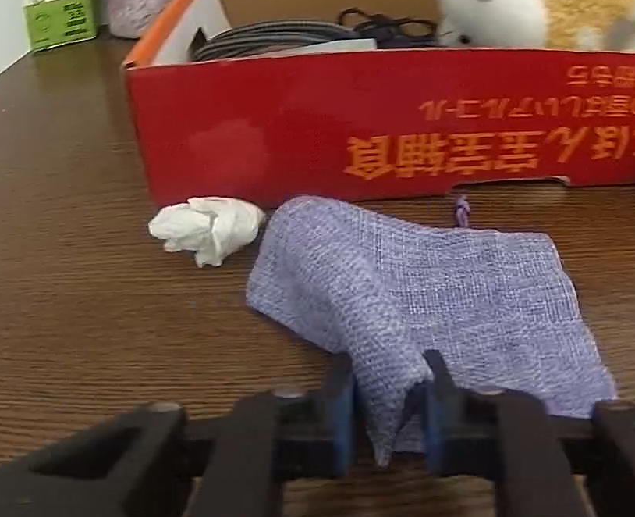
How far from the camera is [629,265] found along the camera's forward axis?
210 millimetres

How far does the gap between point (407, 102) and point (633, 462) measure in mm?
178

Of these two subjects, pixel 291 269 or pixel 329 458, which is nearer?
pixel 329 458

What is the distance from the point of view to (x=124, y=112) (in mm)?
363

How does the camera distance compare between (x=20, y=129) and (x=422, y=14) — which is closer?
(x=20, y=129)

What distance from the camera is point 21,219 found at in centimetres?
26.7

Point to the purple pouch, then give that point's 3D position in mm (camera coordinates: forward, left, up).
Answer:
(435, 304), at (187, -38, -15)

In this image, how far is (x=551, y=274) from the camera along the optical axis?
0.628ft

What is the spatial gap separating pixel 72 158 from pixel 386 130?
19.0 centimetres

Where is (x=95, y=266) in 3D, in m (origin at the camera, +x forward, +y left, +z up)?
(0.234, 0.094, -0.004)

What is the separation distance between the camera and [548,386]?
0.16 m

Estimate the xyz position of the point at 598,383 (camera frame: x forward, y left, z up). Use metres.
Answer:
(0.156, -0.082, -0.038)

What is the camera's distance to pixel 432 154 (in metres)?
0.24

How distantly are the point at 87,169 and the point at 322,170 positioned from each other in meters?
0.14

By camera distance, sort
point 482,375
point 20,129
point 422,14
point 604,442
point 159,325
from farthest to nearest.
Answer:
point 422,14
point 20,129
point 159,325
point 482,375
point 604,442

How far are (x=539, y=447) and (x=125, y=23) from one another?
53.4cm

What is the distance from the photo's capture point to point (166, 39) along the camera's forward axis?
10.29 inches

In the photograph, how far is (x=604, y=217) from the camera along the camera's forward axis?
0.778ft
